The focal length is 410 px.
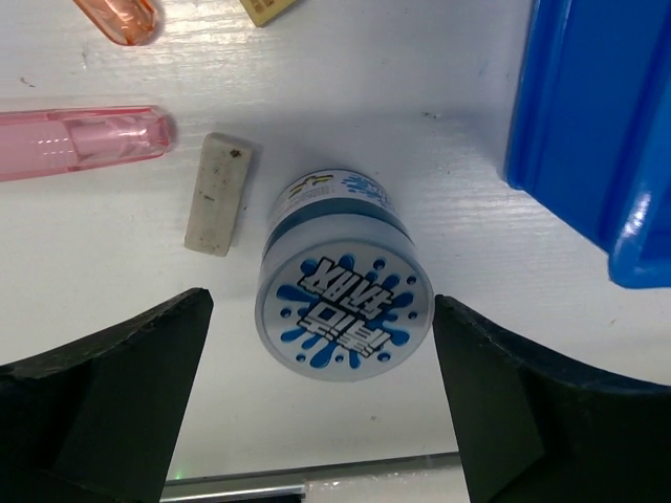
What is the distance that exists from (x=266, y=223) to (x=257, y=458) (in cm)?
18.1

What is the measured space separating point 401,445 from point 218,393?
134mm

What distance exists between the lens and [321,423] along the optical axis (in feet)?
0.901

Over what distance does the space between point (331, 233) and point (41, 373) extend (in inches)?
3.38

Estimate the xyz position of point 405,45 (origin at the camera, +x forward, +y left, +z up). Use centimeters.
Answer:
(16.9, -2.9, 8.7)

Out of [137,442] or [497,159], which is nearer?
[137,442]

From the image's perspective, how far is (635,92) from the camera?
0.370ft

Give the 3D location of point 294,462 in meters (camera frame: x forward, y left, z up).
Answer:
(0.293, 0.030, -0.148)

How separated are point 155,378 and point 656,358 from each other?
1.001ft

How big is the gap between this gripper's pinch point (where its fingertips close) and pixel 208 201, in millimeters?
74

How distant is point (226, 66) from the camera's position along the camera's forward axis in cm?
16.8

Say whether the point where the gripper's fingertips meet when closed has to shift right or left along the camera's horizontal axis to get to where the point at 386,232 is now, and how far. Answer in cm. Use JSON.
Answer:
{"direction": "right", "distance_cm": 2.3}

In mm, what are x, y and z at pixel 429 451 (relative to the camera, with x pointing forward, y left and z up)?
(297, -68, -142)

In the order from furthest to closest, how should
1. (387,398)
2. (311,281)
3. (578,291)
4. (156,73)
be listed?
(387,398) → (578,291) → (156,73) → (311,281)

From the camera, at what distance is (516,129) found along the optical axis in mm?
183

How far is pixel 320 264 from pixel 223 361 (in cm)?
13.7

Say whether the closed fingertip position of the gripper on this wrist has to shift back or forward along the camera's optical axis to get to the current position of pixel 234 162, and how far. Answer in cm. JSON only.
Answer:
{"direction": "forward", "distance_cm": 2.8}

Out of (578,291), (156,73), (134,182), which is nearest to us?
(156,73)

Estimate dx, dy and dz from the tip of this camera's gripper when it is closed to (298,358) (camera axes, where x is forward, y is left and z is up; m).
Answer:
(0.004, 0.008, -0.022)

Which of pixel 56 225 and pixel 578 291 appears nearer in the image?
pixel 56 225

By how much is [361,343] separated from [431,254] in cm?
8.4

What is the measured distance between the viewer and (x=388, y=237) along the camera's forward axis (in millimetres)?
138

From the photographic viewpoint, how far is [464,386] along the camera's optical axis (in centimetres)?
11.2

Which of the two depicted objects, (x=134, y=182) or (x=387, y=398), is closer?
(x=134, y=182)

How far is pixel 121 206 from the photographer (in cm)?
19.3

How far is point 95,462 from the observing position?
0.082 meters

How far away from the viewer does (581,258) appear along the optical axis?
22.5 cm
